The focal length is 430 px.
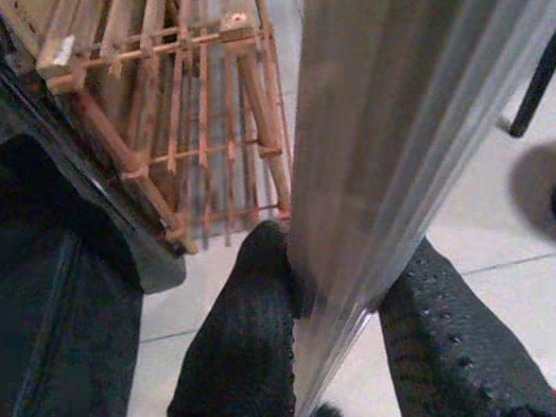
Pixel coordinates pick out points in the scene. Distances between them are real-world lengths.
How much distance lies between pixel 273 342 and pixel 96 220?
66.4 cm

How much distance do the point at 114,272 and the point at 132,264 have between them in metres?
0.04

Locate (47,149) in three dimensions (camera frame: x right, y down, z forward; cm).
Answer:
(-28.5, -7.3, 53.5)

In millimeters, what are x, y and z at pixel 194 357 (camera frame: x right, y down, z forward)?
(-12, 22, 63)

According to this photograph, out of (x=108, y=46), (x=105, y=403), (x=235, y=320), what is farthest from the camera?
(x=105, y=403)

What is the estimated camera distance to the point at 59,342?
1.948 feet

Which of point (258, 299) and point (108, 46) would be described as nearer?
point (258, 299)

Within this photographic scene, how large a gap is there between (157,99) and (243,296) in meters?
0.74

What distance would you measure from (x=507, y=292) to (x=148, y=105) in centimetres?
69.7

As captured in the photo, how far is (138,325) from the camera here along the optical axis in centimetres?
79.0

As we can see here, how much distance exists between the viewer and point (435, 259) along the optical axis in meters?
0.07

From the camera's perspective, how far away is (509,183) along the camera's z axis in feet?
2.76

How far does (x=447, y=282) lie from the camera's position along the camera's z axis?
0.07m

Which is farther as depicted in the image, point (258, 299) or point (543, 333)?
point (543, 333)

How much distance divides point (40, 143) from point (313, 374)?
0.53 metres

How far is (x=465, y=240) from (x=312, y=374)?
2.501ft

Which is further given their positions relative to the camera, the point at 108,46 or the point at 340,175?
the point at 108,46

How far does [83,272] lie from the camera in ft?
2.17

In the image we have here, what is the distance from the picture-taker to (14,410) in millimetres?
523

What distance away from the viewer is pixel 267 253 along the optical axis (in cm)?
7.8

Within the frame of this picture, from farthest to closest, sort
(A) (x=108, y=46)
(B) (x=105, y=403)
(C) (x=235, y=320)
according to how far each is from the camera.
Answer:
(B) (x=105, y=403)
(A) (x=108, y=46)
(C) (x=235, y=320)

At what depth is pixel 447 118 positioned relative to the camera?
57 millimetres

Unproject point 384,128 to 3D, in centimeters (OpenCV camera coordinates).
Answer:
(1.5, -1.1, 6.0)
